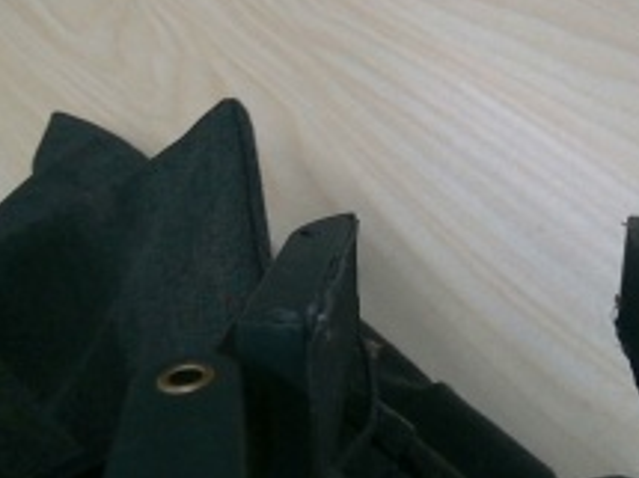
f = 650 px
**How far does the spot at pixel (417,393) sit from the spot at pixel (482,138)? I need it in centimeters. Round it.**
9 cm

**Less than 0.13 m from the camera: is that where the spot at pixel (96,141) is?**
no

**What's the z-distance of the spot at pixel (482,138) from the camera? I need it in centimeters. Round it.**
22 cm

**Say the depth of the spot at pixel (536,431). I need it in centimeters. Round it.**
17 cm

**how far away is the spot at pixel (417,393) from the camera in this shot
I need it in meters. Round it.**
0.18 m

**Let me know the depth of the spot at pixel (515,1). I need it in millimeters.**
240 mm

